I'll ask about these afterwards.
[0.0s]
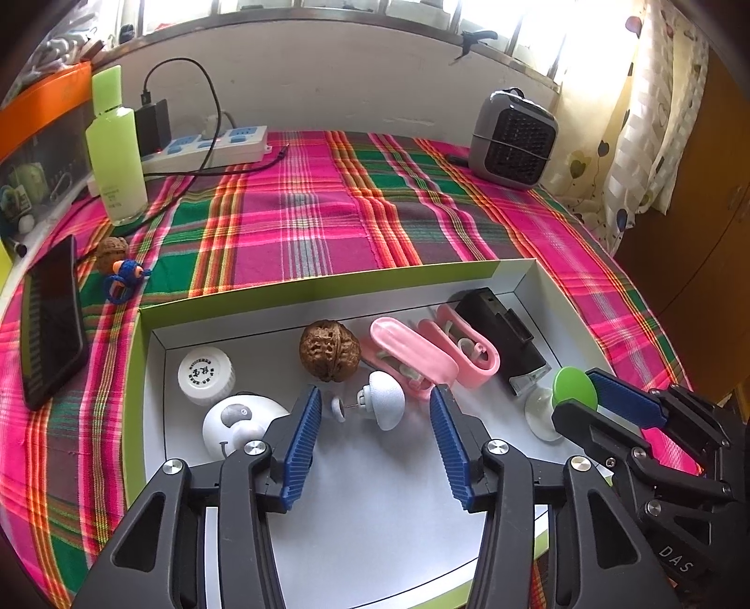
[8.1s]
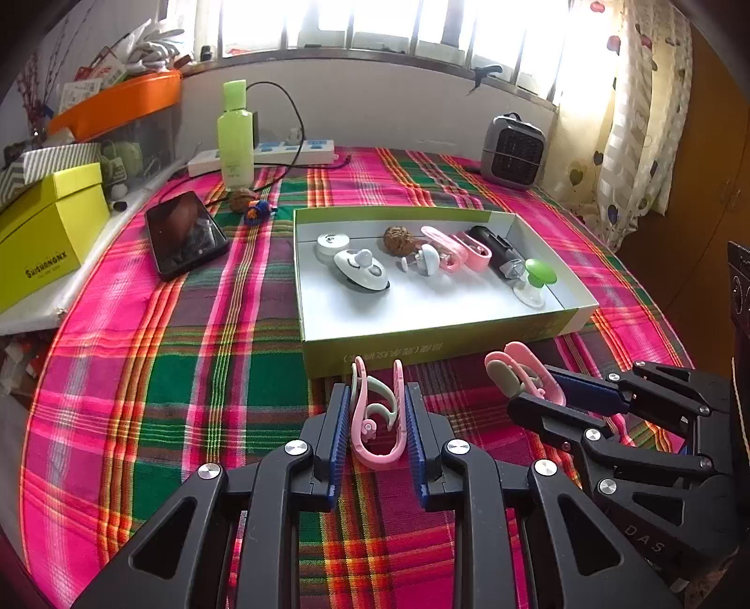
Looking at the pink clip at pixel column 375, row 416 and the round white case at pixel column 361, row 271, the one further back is the round white case.
